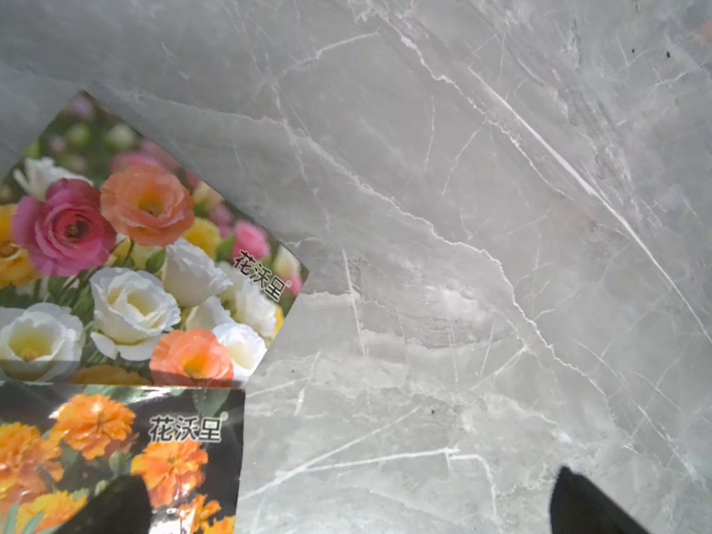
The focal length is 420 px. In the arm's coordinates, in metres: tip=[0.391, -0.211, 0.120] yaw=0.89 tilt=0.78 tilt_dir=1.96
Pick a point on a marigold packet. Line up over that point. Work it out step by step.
Marigold packet: at (54, 498)
Spot straight below the gripper: (258, 421)
Offset right in the picture ≈ -0.073 m
Offset up in the picture ≈ -0.018 m
Picture right, in the arm's axes = (cos(yaw), sin(yaw)) = (cos(0.89), sin(0.89)) = (0.629, 0.777)
Picture up, in the arm's axes = (-sin(yaw), cos(yaw)) = (-0.777, 0.629)
Move = offset right × picture right + offset up × picture up = -0.073 × (0.629, 0.777) + (-0.018) × (-0.777, 0.629) = (-0.032, -0.068) m
New position = tip + move = (0.391, -0.211) + (-0.032, -0.068) = (0.359, -0.279) m
Length of the move = √((-0.032)² + (-0.068)²) = 0.075 m
Lined up before the move (within 0.02 m)? 0.075 ≥ 0.02, so no
